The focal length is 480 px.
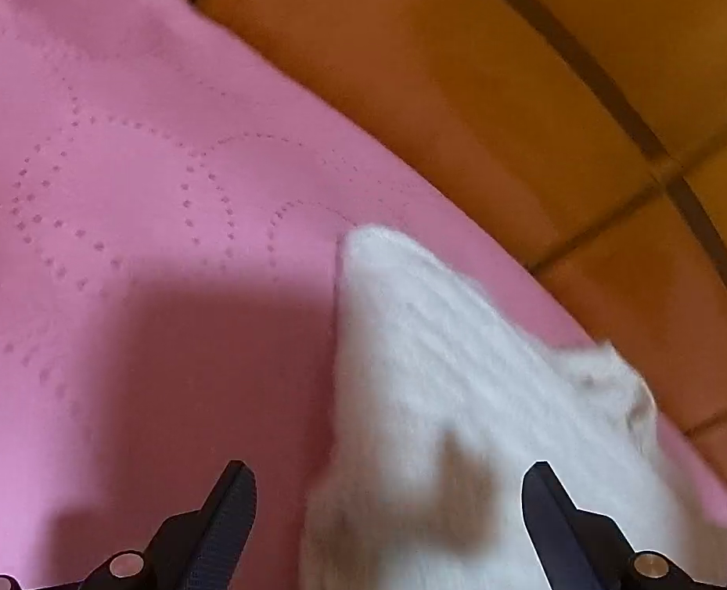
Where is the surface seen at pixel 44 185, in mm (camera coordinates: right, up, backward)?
(-112, 41, -139)

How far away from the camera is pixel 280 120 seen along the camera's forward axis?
264 millimetres

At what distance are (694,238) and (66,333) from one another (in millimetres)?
502

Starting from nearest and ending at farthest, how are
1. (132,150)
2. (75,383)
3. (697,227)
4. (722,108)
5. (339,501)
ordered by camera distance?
(75,383) → (339,501) → (132,150) → (722,108) → (697,227)

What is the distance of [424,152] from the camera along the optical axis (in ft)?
1.331

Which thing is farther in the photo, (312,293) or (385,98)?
(385,98)

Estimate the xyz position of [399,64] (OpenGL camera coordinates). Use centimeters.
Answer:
(2.7, 19.0, -36.1)

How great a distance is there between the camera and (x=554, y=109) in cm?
35.9

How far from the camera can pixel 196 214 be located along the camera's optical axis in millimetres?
181

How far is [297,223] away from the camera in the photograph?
21.9cm

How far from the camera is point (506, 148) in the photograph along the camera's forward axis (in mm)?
390

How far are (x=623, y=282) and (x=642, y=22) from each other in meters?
0.266

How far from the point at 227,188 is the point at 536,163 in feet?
0.962

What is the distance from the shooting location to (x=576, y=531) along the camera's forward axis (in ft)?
0.259

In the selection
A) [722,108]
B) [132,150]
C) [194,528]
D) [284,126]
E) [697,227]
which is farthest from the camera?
[697,227]

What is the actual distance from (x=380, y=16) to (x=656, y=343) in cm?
45.4

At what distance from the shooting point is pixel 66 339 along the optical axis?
0.395ft

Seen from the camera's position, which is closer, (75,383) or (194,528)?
(194,528)

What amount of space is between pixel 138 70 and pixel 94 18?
0.178ft

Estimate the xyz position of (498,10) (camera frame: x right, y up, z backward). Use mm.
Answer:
(100, 225, -317)

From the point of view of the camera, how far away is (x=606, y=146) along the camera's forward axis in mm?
367

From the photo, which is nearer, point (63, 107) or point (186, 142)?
point (63, 107)

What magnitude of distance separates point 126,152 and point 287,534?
15.6cm
